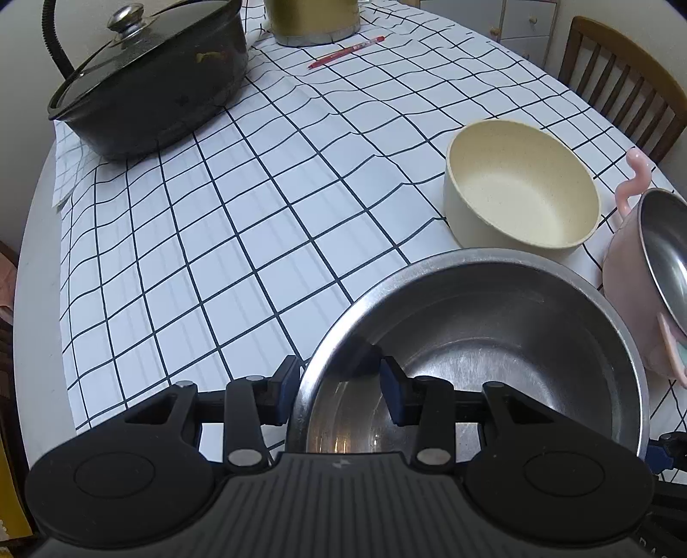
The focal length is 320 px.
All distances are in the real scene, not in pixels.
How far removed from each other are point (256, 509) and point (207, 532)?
0.034 ft

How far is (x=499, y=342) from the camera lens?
0.526 ft

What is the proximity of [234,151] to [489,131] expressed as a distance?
0.23 m

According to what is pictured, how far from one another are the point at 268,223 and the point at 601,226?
0.29m

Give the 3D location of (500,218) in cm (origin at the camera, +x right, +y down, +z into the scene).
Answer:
(12.3, -5.2, 22.0)

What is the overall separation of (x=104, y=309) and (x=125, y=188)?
0.15m

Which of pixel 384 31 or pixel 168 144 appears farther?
pixel 384 31

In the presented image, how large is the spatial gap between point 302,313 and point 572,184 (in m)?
0.22

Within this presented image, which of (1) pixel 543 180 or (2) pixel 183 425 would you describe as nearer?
(2) pixel 183 425

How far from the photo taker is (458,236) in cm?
19.8

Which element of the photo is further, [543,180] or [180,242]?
[180,242]

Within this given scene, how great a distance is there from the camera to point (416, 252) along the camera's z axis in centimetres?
21.7

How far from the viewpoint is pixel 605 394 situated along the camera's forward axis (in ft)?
0.39

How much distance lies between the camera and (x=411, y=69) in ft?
1.04

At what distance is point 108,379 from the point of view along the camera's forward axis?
0.20 metres

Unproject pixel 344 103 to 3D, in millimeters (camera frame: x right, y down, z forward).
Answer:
(4, -188, 293)

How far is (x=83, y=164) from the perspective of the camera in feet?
1.04

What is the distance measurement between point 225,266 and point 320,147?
13.5 cm

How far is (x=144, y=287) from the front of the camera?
0.23 metres

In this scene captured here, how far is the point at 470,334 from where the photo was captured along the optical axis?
0.533ft

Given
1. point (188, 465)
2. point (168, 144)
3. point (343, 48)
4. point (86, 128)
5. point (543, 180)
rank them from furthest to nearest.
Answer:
1. point (343, 48)
2. point (168, 144)
3. point (86, 128)
4. point (543, 180)
5. point (188, 465)

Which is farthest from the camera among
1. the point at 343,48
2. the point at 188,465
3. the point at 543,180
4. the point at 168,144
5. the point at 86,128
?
the point at 343,48

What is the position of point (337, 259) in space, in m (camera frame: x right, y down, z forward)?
(-0.002, -0.018, 0.222)
